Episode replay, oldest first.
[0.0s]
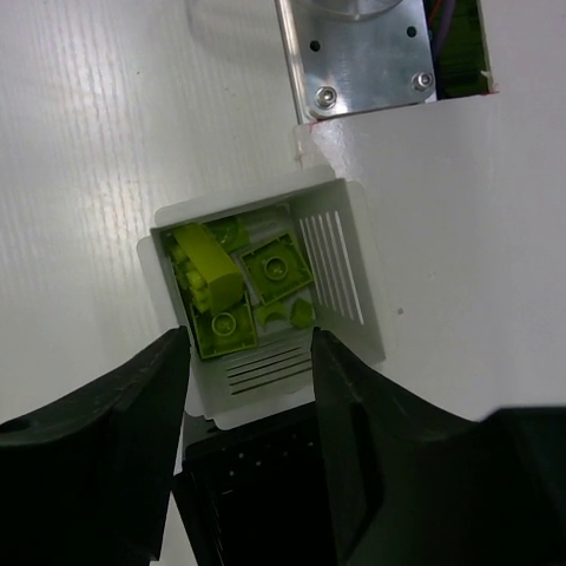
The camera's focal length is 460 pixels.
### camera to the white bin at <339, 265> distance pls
about 8.2 inches

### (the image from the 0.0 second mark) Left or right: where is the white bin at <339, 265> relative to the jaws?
right

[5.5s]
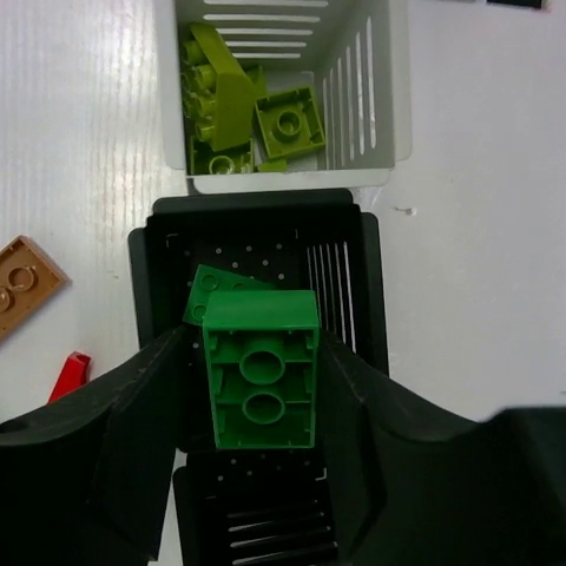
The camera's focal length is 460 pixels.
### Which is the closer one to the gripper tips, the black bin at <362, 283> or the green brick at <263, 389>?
the green brick

